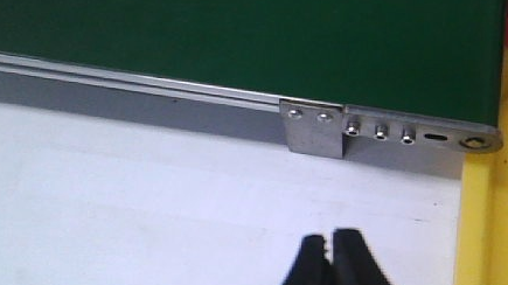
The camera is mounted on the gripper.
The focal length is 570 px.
[request] In this photo, is the gripper on the left or the right side of the small metal bracket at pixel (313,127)?
[reply] right
[request] Does pushing the gripper 9 cm ahead make its fingertips overshoot the small metal bracket? Return a boolean.
[reply] false
